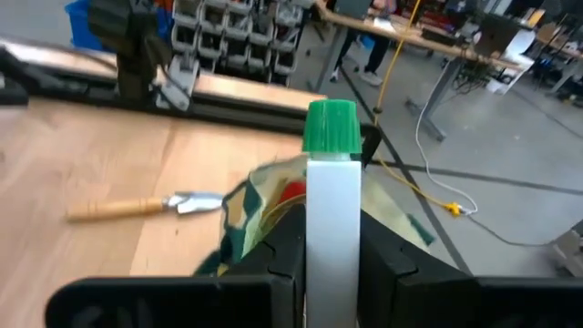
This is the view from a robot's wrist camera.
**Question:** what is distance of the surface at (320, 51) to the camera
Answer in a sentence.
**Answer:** It's about 3.4 m away.

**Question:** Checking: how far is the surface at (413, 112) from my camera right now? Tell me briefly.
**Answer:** Roughly 3.1 m from the viewpoint.

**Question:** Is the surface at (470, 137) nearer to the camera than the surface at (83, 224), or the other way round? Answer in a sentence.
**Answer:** The surface at (83, 224) is nearer.

